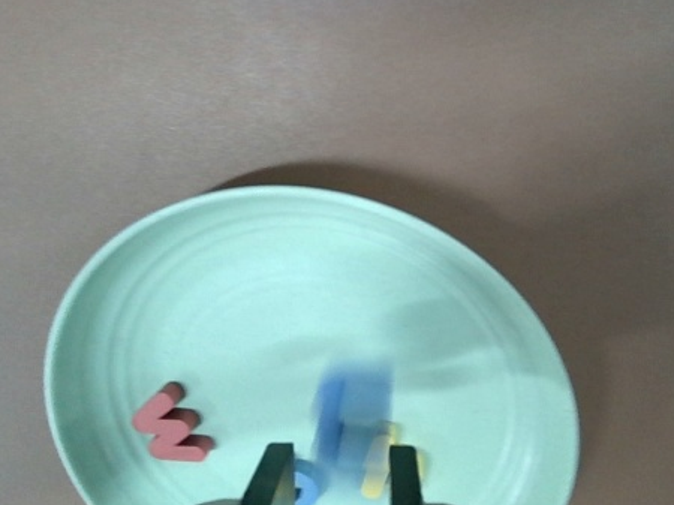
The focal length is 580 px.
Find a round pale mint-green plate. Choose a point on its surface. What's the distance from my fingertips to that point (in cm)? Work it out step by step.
Where the fingertips would meet: at (339, 495), depth ≈ 16.4 cm
Round pale mint-green plate: at (232, 292), depth ≈ 21.9 cm
Forward = object depth - fingertip depth = 21.9 - 16.4 = 5.5 cm
Right of the fingertips ≈ -4.4 cm
Down from the fingertips ≈ -5.6 cm
Total distance = √(forward² + right² + down²) = √(5.5² + (-4.4)² + (-5.6)²) = 9.0 cm
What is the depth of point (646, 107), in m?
0.183
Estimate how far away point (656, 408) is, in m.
0.224
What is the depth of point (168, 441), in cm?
24.4
